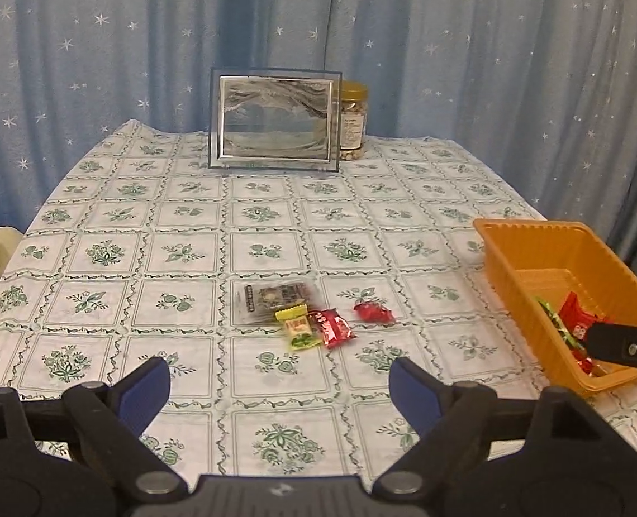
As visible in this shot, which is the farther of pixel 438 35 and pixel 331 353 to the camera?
pixel 438 35

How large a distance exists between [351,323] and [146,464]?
0.368 metres

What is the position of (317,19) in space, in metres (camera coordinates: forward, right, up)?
(0.748, 0.006, 0.483)

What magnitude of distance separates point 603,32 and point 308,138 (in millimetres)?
1011

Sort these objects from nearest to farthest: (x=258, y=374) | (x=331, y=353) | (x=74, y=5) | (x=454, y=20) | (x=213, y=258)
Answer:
(x=258, y=374)
(x=331, y=353)
(x=213, y=258)
(x=74, y=5)
(x=454, y=20)

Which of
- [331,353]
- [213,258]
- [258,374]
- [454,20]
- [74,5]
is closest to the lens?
[258,374]

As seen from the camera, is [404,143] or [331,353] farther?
[404,143]

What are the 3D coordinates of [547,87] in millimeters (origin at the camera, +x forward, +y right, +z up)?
(919, 616, 447)

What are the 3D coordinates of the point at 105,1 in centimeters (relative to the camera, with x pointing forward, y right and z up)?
(65.1, -42.1, 53.2)

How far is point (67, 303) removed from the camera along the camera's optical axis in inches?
15.38

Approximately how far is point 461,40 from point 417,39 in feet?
0.339

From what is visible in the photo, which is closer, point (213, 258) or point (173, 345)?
point (173, 345)

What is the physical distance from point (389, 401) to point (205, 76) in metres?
0.759

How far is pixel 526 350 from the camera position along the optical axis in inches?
16.02

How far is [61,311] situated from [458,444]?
0.430m

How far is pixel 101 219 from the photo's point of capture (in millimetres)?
519

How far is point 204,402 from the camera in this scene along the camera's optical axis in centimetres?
32.2

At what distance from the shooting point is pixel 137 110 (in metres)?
0.805

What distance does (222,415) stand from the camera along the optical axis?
0.316 meters

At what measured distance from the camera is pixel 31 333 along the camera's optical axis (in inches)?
13.61

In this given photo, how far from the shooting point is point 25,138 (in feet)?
2.512

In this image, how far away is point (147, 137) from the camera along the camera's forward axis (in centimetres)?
77.7

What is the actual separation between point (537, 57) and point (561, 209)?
1.919 feet
